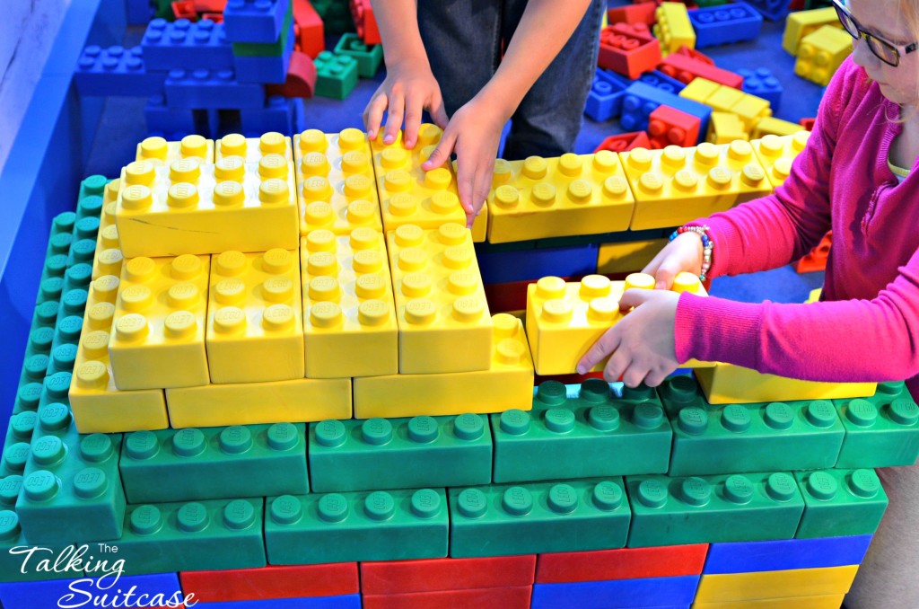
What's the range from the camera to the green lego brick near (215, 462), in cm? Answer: 166.0
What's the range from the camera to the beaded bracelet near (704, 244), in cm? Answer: 185.6
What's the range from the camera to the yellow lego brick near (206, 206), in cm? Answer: 169.1
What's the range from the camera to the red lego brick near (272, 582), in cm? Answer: 174.1
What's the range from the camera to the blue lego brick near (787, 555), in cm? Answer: 180.7
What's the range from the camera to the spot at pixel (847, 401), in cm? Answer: 175.9
